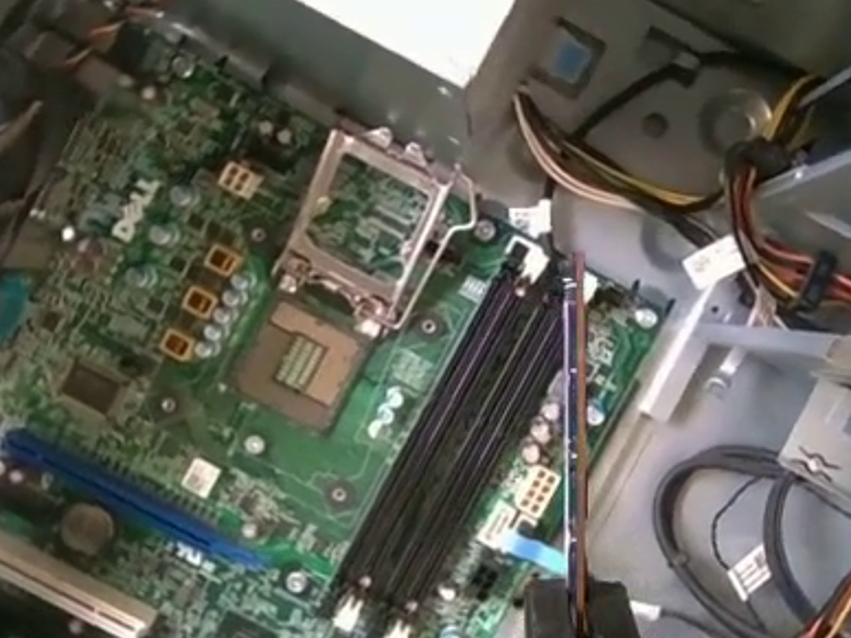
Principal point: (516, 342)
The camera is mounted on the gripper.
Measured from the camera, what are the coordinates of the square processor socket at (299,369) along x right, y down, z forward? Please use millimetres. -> [-85, 11, 337]
